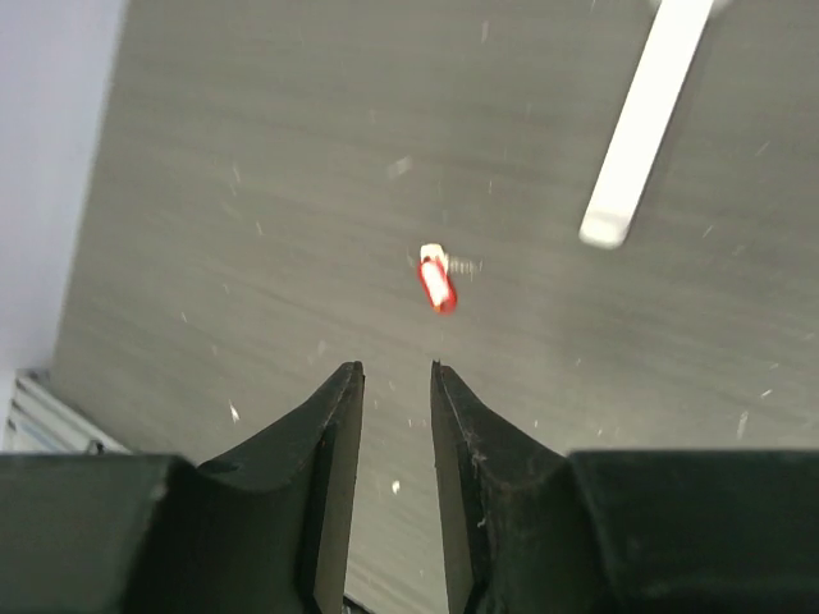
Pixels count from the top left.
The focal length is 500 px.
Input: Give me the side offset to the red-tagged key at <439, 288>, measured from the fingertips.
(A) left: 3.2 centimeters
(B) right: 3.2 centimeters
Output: B
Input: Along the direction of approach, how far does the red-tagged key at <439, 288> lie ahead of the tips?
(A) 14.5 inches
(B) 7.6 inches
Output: B
